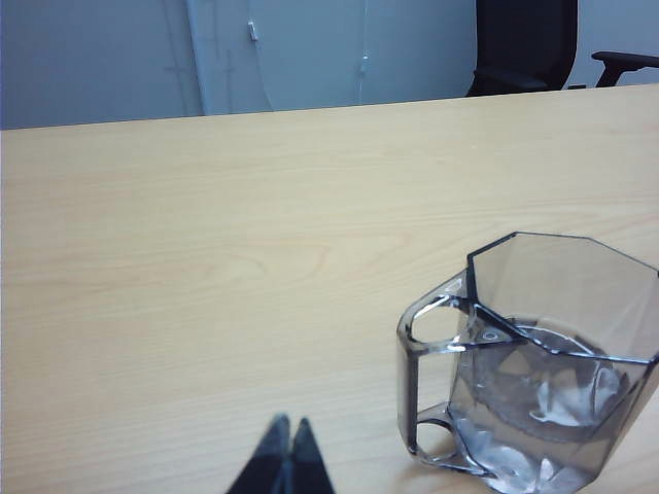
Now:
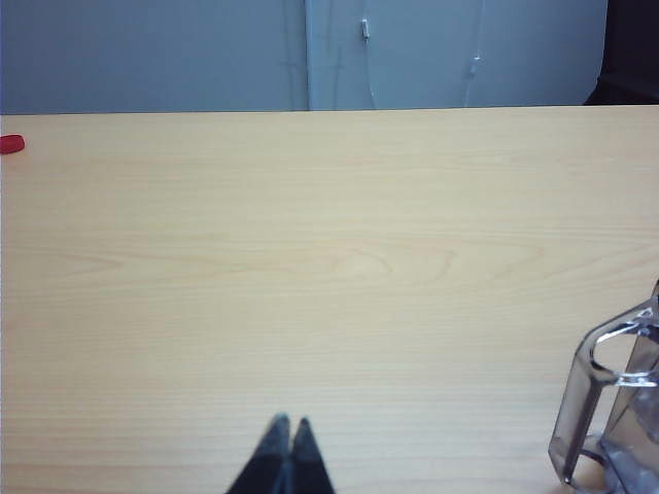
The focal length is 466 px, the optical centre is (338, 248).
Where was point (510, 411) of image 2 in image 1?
[375, 392]
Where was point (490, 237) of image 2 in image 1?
[363, 229]
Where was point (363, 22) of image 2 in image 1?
[250, 24]
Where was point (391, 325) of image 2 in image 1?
[265, 326]
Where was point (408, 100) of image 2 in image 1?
[303, 100]
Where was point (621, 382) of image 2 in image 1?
[432, 351]
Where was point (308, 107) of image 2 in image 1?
[202, 111]
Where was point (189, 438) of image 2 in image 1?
[44, 474]
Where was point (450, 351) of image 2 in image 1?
[321, 343]
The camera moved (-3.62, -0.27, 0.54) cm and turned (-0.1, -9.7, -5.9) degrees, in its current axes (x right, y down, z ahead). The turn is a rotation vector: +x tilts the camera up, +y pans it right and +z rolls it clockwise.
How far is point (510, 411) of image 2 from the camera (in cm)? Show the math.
In image 1: (375, 392)
Lens distortion: small
Corrected for the turn = (375, 392) rotated by (0.1, 9.7, 5.9) degrees = (440, 402)
Shift in x = 440 - 510 = -70 px
Pixels from centre = 440 - 338 = 102 px
Depth = (focal length * move right - pixels from centre * move ahead) / shift = (466 * (-3.62) - 102 * 0.54) / (-70) = (-1686.92 - 55.08) / (-70) = -1742 / (-70) = 24.9 cm
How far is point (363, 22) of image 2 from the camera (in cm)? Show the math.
In image 1: (250, 24)
Lens distortion: small
Corrected for the turn = (250, 24) rotated by (0.1, 9.7, 5.9) degrees = (353, 22)
Shift in x = 353 - 363 = -10 px
Pixels from centre = 353 - 338 = 15 px
Depth = (focal length * move right - pixels from centre * move ahead) / shift = (466 * (-3.62) - 15 * 0.54) / (-10) = (-1686.92 - 8.1) / (-10) = -1695.02 / (-10) = 169.5 cm
